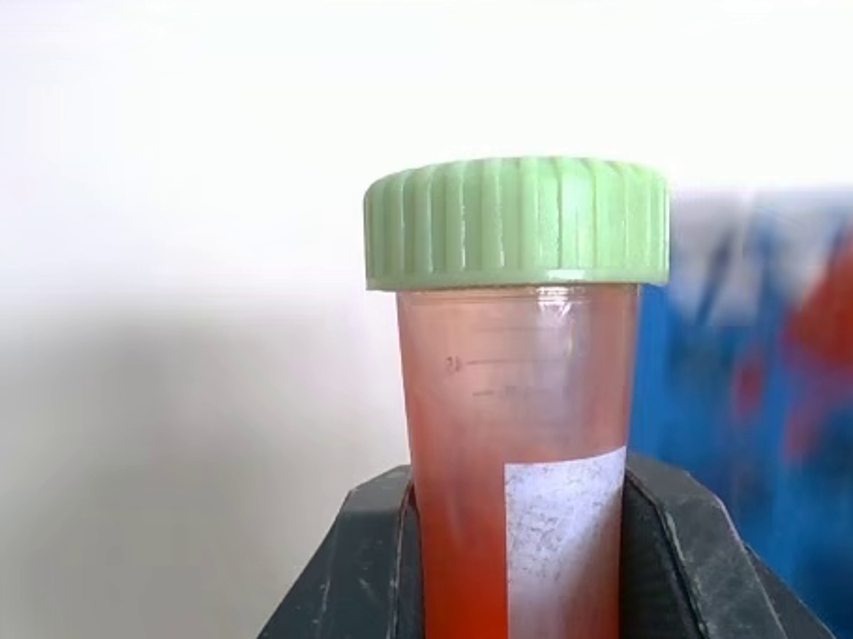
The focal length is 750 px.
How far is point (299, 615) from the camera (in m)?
0.067
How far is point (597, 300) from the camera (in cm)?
7.4
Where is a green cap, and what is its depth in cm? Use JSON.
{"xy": [531, 220], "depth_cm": 6.9}
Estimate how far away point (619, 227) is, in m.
0.072
